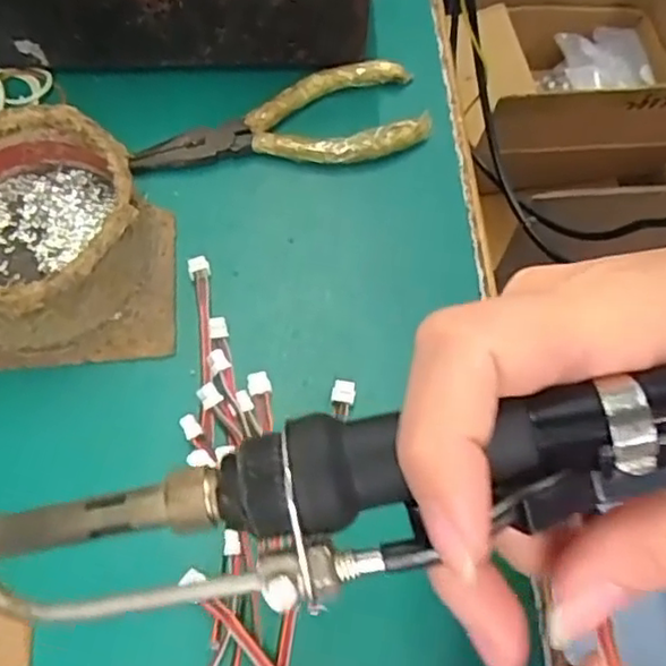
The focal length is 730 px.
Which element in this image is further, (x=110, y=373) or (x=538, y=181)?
(x=538, y=181)

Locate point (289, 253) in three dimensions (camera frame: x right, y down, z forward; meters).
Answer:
(-0.018, -0.033, 0.293)

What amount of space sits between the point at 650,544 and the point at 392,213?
0.182 meters

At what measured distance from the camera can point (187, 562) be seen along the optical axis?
0.818 feet

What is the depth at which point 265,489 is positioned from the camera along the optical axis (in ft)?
0.455

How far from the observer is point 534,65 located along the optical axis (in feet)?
3.068

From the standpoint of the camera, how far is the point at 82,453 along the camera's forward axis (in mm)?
266

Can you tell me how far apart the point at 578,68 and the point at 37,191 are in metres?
0.803

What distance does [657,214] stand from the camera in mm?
732

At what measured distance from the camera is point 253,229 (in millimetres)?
296

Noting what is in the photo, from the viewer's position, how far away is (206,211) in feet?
0.973

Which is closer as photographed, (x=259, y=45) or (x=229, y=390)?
(x=229, y=390)

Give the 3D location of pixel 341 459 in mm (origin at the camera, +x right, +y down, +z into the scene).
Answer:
(1, 24, 144)

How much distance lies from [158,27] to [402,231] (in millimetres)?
135

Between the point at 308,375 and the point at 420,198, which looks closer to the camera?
the point at 308,375

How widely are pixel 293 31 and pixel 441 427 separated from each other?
23.0 cm

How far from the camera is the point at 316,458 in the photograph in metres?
0.143

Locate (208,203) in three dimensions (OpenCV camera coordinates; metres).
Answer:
(-0.052, -0.055, 0.298)

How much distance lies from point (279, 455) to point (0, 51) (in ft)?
0.844

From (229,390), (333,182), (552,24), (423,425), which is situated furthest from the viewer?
(552,24)

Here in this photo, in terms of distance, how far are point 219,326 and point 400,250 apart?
80 millimetres

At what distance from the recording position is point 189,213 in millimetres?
295

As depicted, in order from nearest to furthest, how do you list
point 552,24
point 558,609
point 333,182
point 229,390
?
point 558,609 < point 229,390 < point 333,182 < point 552,24
